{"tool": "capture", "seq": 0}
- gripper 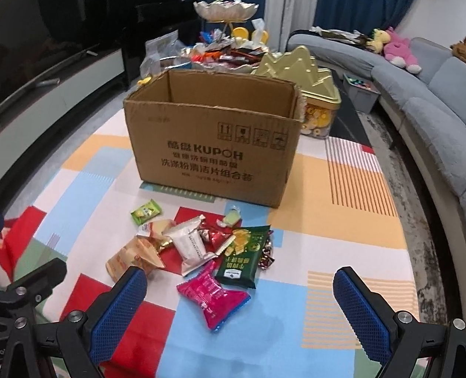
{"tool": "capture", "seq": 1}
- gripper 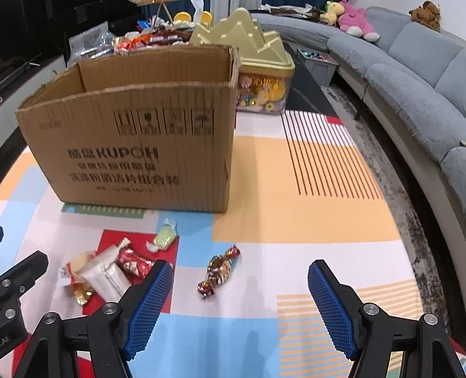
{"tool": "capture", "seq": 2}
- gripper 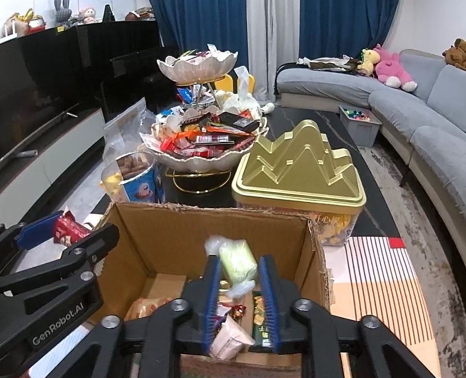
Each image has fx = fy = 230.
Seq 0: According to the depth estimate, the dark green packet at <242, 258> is twenty-six centimetres from the camera.
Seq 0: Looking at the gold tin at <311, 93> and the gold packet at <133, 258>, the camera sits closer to the gold packet.
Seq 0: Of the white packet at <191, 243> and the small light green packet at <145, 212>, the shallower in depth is the white packet.
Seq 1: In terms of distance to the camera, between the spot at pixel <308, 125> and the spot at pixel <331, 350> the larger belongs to the spot at pixel <308, 125>.
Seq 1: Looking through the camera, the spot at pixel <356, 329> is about six centimetres away.
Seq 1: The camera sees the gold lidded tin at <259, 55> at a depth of thirty-three centimetres.
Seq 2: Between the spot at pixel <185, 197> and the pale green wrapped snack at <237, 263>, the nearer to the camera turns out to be the pale green wrapped snack at <237, 263>.
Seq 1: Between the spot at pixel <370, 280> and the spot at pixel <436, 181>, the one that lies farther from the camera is the spot at pixel <436, 181>.
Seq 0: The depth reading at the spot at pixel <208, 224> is thirty centimetres.
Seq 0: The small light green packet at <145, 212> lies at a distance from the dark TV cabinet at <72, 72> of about one hundred forty-two centimetres.
